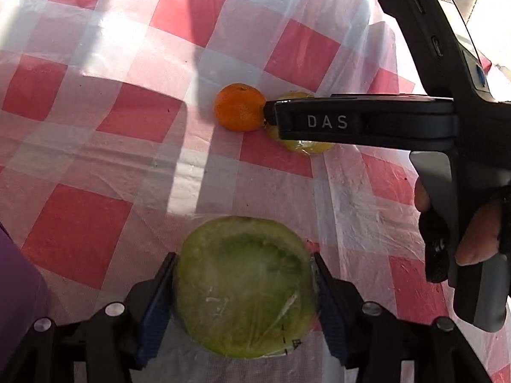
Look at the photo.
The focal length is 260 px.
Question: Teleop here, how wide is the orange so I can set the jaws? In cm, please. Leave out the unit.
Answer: 3.7

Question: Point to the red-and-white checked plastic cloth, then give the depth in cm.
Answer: 186,7, 17.3 cm

